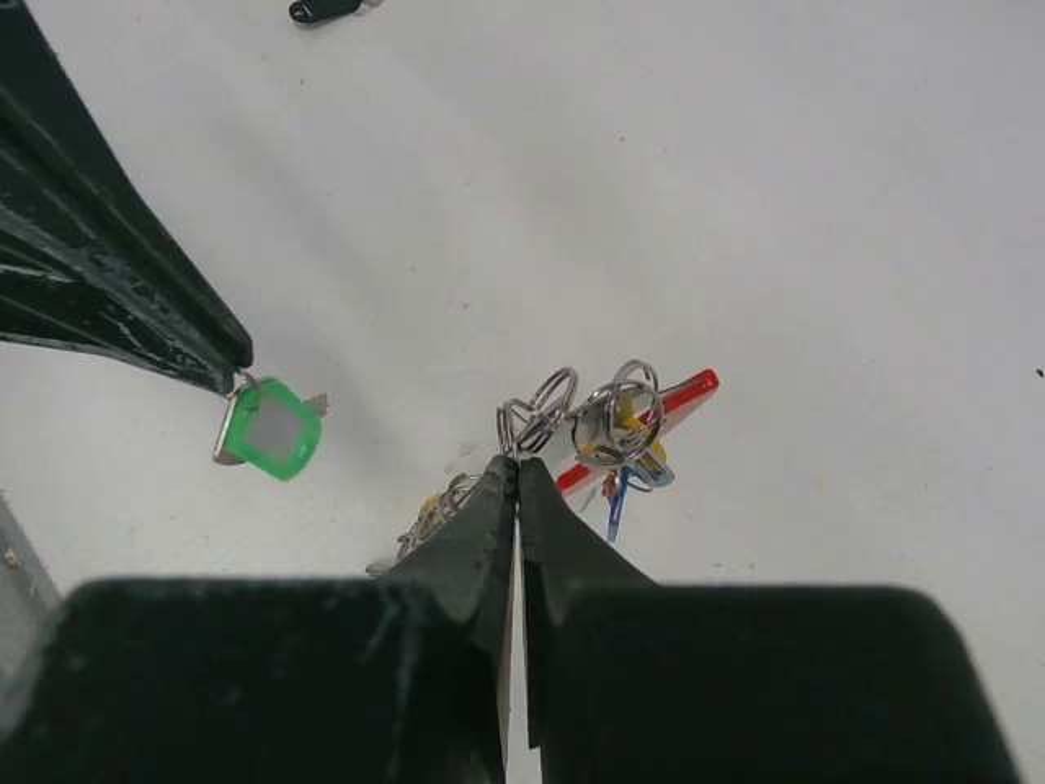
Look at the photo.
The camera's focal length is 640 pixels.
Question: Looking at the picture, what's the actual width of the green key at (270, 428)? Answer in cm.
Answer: 2.3 centimeters

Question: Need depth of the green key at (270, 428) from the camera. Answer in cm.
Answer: 16.1 centimeters

